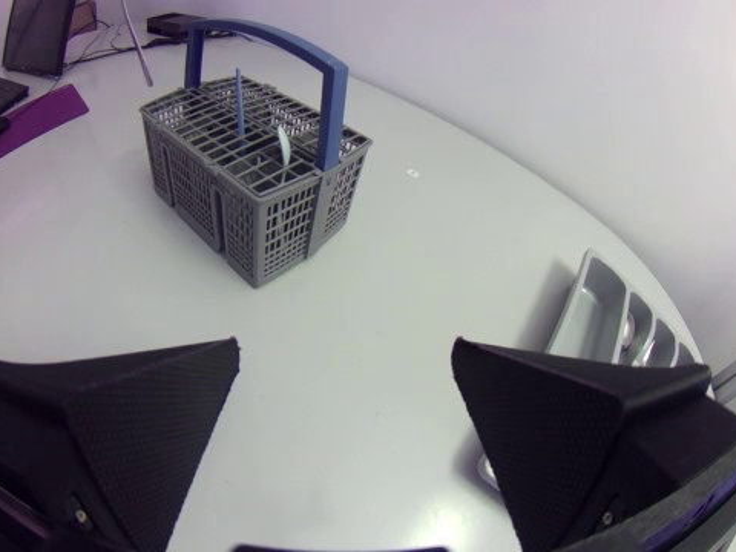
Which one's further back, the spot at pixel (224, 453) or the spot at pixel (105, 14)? the spot at pixel (105, 14)
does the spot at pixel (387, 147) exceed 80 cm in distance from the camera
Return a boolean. false
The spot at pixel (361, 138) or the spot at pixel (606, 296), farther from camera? the spot at pixel (606, 296)
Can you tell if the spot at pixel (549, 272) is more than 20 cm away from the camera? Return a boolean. true
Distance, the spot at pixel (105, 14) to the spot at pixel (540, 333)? 191.2 cm
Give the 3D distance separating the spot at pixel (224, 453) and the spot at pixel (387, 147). 50.5 cm
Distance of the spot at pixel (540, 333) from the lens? 38.6 cm
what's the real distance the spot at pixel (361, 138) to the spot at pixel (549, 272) 33.3 cm
